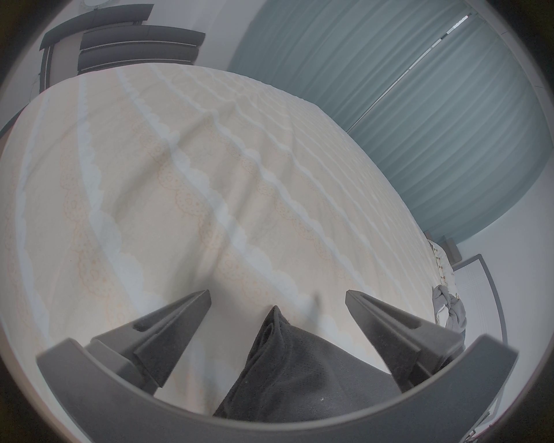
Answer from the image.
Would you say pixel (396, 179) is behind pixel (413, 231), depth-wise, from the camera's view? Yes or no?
Yes
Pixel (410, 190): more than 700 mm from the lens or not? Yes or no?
Yes
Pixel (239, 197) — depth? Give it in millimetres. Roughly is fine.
Approximately 130 mm
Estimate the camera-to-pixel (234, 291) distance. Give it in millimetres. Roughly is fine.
Approximately 90 mm
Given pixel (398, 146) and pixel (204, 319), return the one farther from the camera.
Pixel (398, 146)
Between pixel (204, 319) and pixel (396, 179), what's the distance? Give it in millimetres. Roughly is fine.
Approximately 1659 mm
